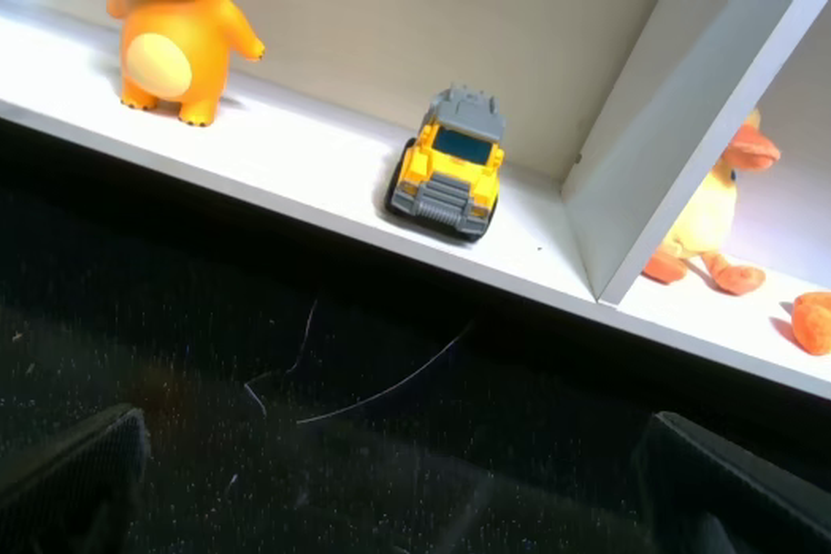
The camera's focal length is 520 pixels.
**Suppose the plush duck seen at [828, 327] stays put and the yellow truck gets nudged away from it. Seen from the camera, does the yellow truck slide right or left?**
left

**Say the plush duck is blown leftward. Does it drift toward the middle or the edge of the image?**
the middle

